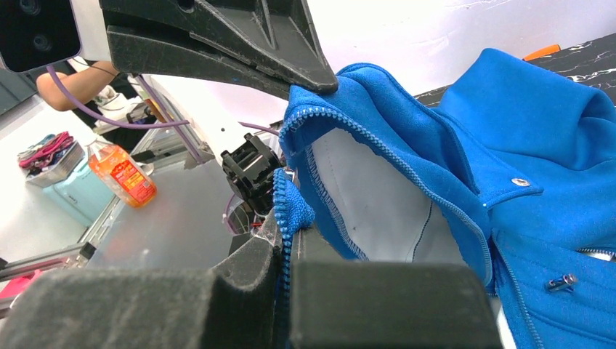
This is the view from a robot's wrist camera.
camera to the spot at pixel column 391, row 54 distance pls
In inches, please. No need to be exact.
28 in
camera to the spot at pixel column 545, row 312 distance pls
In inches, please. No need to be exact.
11 in
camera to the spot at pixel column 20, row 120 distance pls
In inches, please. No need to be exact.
80 in
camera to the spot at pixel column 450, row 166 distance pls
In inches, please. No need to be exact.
7 in
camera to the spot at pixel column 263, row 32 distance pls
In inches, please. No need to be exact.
6 in
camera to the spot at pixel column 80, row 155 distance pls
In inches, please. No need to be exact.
84 in
